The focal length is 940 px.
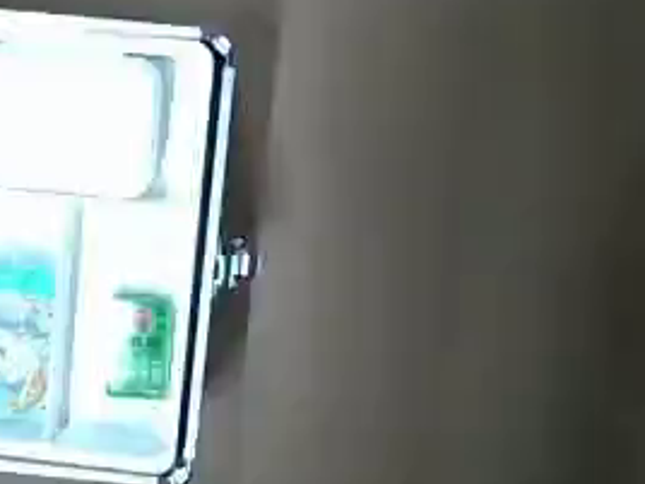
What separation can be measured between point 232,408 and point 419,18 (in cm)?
28.6

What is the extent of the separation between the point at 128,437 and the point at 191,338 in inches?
2.85

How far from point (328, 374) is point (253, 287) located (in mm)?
79

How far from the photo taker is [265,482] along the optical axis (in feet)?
2.143

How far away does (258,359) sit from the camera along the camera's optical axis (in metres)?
0.637

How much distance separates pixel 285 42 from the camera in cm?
60.2

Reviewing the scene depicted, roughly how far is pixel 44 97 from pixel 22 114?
15 mm

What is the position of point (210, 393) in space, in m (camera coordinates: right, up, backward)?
(-0.077, -0.103, -0.637)

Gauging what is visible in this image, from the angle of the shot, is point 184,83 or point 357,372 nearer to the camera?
point 184,83

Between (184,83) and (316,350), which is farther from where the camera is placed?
(316,350)

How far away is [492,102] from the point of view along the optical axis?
628 millimetres

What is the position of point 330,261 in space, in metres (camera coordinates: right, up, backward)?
(0.004, -0.012, -0.632)

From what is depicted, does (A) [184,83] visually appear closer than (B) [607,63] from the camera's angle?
Yes

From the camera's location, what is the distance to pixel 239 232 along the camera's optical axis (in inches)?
24.40

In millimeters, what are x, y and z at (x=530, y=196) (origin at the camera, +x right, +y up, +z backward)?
(133, 31, -642)

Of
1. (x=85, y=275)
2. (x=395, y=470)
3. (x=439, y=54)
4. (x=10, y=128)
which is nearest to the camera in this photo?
(x=10, y=128)

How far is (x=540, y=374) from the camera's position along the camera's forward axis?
665mm

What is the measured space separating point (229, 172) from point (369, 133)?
94mm

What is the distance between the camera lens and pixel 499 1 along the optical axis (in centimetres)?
61.7

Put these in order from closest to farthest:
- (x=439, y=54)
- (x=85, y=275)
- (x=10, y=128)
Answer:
(x=10, y=128) < (x=85, y=275) < (x=439, y=54)

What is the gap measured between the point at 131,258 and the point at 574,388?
32.6cm

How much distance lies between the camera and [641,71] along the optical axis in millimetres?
637

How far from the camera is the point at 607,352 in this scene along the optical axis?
66.9 centimetres
